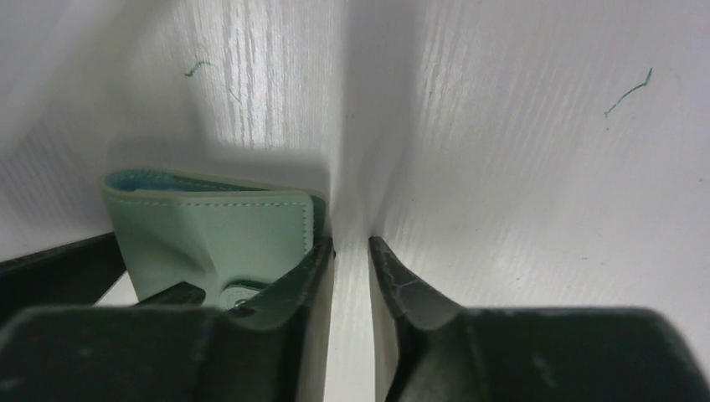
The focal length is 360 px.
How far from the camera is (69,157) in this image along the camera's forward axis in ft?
0.430

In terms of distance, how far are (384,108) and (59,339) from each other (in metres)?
0.103

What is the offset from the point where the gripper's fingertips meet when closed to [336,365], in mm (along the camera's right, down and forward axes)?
(-8, 76, 56)

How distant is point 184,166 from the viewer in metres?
0.132

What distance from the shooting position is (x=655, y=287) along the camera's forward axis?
0.165 meters

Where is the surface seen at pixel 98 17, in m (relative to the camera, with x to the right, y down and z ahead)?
(-0.074, -0.054, 0.104)

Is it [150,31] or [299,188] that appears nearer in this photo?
[150,31]

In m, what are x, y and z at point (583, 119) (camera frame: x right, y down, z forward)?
(0.076, -0.028, 0.119)

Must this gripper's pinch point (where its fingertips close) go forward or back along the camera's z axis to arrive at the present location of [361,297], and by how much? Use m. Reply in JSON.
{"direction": "forward", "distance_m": 0.023}

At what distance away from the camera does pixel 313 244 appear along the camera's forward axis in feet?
0.475

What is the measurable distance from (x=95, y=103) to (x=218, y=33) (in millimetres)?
51

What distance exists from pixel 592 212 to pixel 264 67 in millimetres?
133

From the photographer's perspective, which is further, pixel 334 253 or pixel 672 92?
pixel 334 253

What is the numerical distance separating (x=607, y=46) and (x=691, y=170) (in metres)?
0.062

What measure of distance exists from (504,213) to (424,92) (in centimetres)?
6.0

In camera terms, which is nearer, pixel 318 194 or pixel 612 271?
pixel 318 194

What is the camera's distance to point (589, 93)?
11.4cm

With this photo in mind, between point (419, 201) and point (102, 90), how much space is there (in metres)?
0.115

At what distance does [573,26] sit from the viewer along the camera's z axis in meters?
0.103

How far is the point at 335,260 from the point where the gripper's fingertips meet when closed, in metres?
0.013

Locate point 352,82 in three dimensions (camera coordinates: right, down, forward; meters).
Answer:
(0.000, -0.038, 0.114)

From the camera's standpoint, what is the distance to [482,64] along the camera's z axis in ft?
0.361

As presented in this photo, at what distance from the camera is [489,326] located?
3.9cm

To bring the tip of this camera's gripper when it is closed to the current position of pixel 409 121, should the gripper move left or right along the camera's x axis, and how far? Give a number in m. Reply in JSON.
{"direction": "right", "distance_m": 0.020}

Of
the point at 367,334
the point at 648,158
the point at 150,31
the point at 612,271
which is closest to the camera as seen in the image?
the point at 150,31

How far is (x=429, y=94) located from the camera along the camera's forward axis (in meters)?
0.115

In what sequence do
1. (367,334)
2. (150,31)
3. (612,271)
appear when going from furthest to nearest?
1. (367,334)
2. (612,271)
3. (150,31)
